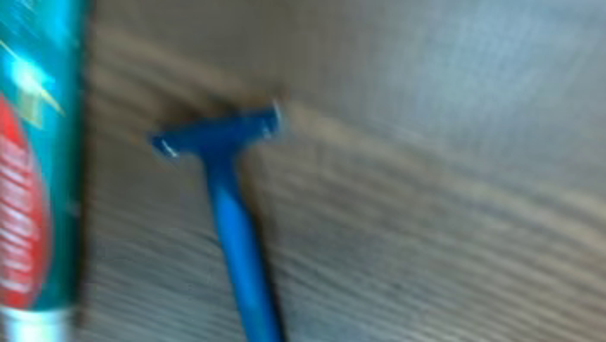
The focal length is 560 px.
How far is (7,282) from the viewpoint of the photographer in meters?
0.180

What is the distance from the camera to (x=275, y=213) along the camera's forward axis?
0.192m

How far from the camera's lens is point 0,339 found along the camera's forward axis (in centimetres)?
20.8

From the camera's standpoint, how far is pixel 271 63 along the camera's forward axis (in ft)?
0.596

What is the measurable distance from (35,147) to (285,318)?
0.100 meters

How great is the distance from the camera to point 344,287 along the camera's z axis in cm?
19.6

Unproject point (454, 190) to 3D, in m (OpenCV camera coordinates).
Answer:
(0.051, 0.007, 0.187)

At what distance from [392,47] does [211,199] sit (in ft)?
0.244

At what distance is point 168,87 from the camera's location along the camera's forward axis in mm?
185

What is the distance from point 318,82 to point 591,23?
8.7 centimetres

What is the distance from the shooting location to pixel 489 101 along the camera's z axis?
0.591 feet

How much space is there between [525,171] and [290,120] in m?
0.080

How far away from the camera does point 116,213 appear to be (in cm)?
19.5

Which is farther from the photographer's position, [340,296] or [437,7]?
[340,296]

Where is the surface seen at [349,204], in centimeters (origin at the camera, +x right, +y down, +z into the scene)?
(1.6, 1.2, 19.0)

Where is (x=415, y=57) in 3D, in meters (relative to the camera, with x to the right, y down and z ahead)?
(0.036, -0.036, 0.179)

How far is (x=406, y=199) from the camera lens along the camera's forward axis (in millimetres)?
188

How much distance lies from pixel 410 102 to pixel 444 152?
0.020 m

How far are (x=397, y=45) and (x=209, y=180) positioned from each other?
2.86 inches
